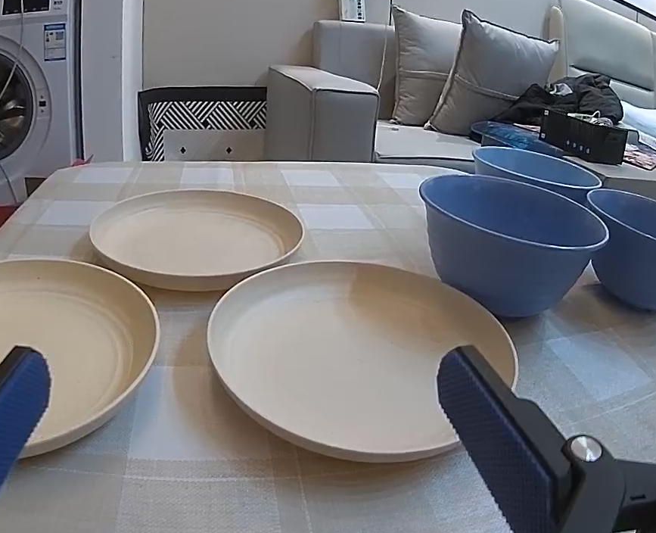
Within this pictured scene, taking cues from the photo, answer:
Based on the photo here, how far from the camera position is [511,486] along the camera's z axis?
0.262 ft

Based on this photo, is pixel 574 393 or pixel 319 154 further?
pixel 319 154

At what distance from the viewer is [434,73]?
63.55 inches

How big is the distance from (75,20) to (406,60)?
3.881 feet

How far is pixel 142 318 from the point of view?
0.28 m

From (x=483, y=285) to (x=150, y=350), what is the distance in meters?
0.24

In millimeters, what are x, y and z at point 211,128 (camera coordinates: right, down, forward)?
(-472, -567, 1803)

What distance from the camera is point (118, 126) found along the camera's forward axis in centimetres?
123.8

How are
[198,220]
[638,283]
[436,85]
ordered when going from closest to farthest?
[638,283] → [198,220] → [436,85]

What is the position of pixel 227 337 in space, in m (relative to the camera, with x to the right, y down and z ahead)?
(-0.063, 0.046, 0.288)

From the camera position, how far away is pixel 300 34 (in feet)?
5.69

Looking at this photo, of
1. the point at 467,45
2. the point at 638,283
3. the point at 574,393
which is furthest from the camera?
the point at 467,45

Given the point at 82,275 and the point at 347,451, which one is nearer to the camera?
the point at 347,451

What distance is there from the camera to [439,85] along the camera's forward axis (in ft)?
5.34

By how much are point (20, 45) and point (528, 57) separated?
1.71m

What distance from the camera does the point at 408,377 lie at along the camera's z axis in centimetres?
28.8

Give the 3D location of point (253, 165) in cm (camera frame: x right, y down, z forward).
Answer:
(-11.5, -15.7, 70.4)

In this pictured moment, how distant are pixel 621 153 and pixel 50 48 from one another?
1480mm

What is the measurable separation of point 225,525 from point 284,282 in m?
0.20

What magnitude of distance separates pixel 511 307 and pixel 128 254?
1.079 ft

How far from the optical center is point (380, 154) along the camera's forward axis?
1262mm

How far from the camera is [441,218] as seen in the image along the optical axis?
1.099ft
